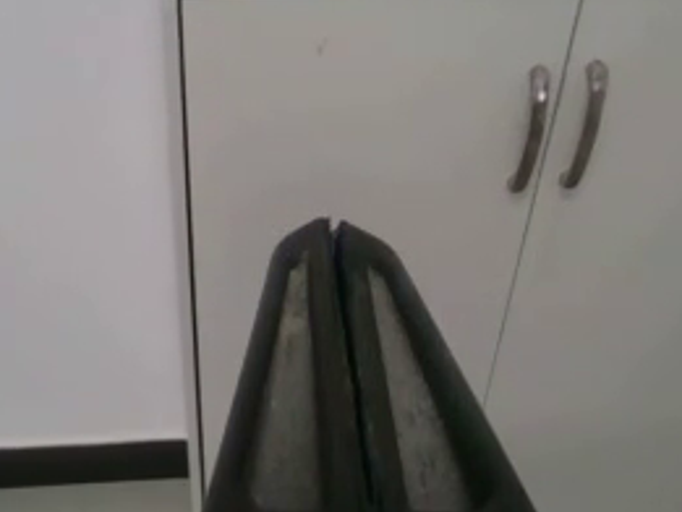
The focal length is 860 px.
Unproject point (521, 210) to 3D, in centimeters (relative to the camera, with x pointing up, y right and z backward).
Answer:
(3.1, 12.3, -61.4)

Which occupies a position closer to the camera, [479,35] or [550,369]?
[479,35]

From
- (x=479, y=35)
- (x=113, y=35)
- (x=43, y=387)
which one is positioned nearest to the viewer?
(x=479, y=35)

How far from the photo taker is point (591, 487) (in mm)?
837

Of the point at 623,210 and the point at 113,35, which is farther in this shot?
the point at 113,35

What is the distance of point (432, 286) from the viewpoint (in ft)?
2.088

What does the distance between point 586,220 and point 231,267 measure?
257mm

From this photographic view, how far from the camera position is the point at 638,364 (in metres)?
0.739

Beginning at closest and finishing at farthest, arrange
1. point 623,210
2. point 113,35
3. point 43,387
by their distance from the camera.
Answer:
1. point 623,210
2. point 113,35
3. point 43,387

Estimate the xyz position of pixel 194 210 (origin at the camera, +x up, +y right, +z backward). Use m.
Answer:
(0.029, -0.095, -0.545)

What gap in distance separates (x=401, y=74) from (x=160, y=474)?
74.9 cm

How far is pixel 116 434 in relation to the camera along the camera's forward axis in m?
1.063

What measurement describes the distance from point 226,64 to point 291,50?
39mm

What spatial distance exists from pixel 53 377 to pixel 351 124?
2.018ft

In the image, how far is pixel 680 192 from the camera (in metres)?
0.635

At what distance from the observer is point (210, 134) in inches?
20.35

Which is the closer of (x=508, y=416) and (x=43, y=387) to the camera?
(x=508, y=416)

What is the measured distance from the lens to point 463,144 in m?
0.570

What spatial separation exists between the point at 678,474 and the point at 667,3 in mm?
486

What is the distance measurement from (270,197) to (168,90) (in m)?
0.104

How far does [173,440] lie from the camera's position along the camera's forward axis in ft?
3.541

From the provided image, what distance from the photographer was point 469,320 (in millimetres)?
670

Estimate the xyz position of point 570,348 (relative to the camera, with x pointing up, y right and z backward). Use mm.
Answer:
(-76, 184, -712)
